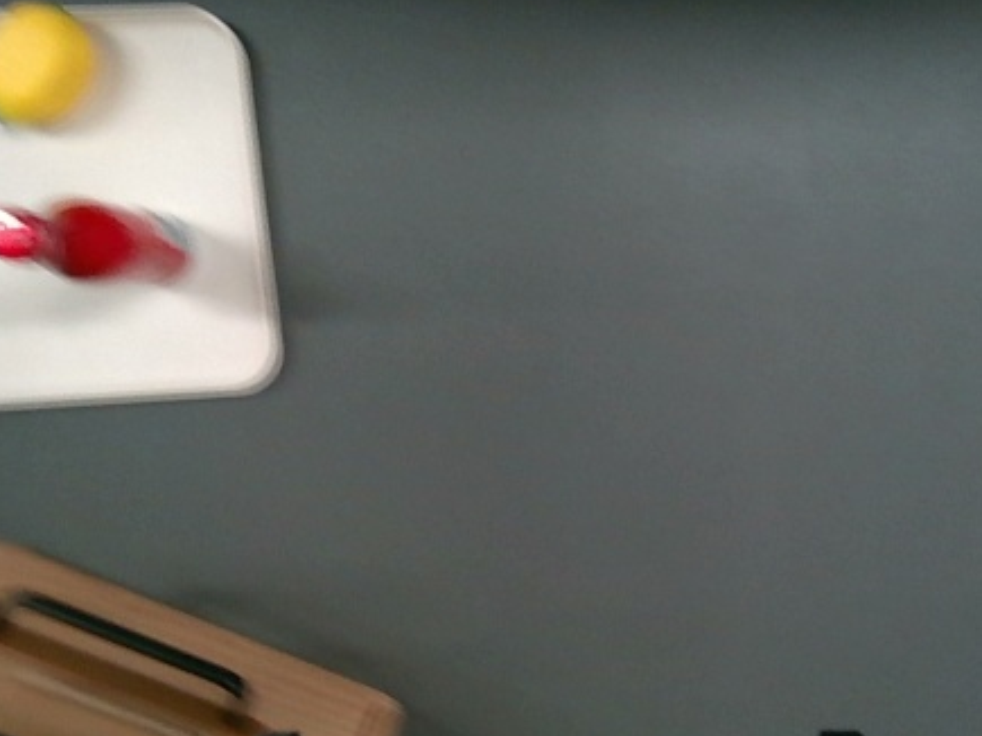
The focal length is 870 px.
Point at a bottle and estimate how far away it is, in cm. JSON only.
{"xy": [86, 242], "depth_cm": 49.2}
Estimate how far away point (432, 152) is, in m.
0.621
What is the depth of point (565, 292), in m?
0.646
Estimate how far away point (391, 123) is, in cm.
61.5
